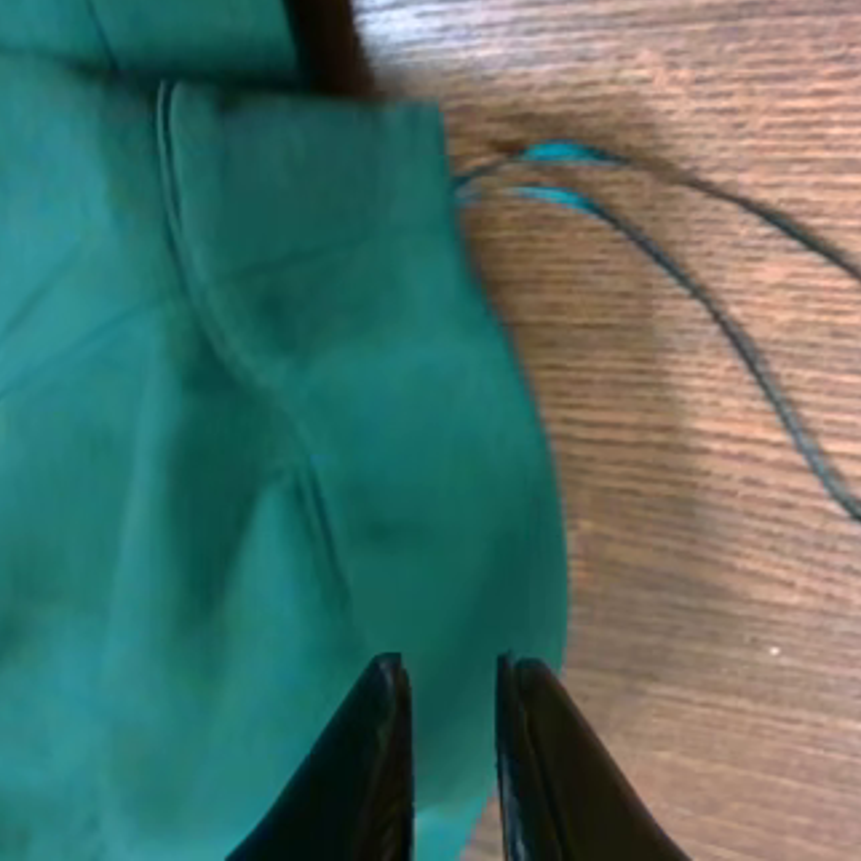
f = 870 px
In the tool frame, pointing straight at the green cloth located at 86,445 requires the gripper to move down.
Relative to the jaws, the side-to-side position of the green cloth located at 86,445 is 3 in to the left.
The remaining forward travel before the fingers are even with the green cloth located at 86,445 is 4 in.
